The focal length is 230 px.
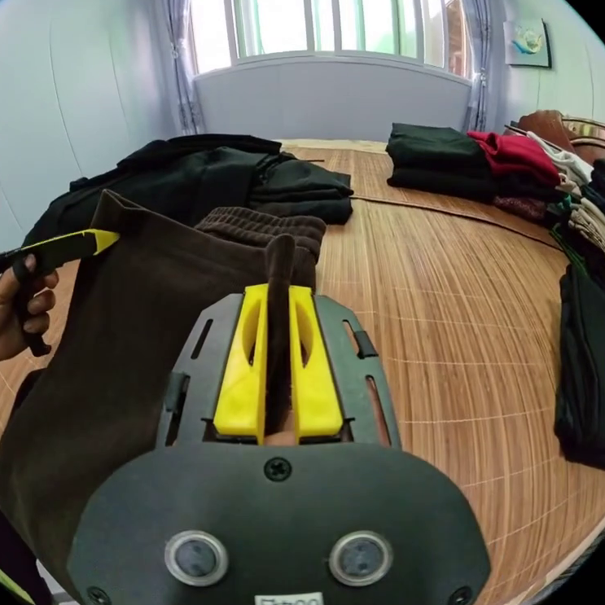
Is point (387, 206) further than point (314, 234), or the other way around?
point (387, 206)

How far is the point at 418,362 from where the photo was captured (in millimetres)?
235

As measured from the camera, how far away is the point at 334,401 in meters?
0.068

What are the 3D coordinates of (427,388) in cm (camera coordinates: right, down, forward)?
(13.7, 9.2, 21.4)

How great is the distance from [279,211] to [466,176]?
1.922 ft

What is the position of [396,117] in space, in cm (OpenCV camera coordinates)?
(80.4, -149.6, 139.7)

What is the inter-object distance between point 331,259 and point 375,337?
15.8 centimetres

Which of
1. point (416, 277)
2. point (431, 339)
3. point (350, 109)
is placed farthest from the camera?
point (350, 109)

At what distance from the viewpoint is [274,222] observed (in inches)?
11.49

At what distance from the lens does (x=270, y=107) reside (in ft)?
4.940

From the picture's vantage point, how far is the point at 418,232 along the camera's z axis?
16.51 inches

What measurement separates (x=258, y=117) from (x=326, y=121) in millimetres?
605

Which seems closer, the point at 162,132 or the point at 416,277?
the point at 416,277

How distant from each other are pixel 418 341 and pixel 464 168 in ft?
2.013

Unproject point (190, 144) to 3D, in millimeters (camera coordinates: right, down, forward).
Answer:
(-275, -400, 441)

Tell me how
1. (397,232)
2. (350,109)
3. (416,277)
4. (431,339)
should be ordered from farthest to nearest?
(350,109), (397,232), (416,277), (431,339)

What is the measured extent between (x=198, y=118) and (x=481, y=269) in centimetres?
243.9

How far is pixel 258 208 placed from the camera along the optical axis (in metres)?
0.426

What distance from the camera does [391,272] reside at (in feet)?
1.108

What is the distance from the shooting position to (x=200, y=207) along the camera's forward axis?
39.6 cm

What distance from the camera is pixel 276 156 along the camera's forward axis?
50.9cm

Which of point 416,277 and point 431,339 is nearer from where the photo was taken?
point 431,339

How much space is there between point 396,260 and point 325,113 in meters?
1.880
